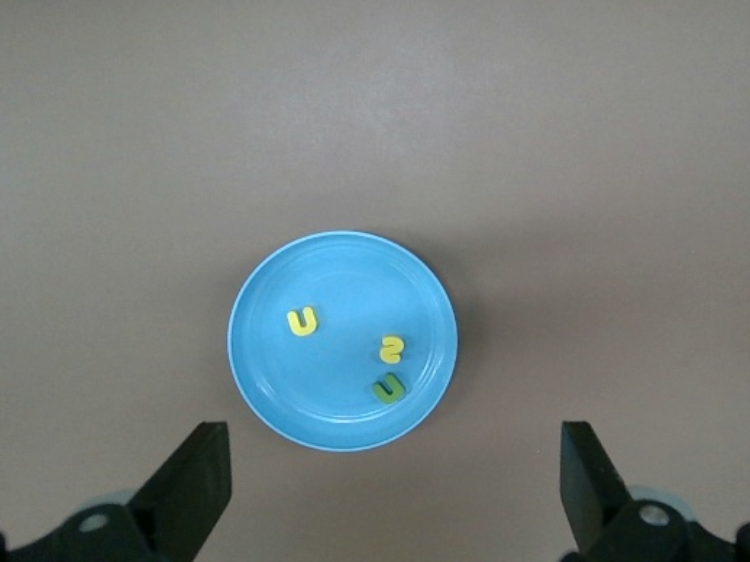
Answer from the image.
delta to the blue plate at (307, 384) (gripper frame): Left by 4.1 inches / down by 4.5 inches / forward by 13.1 inches
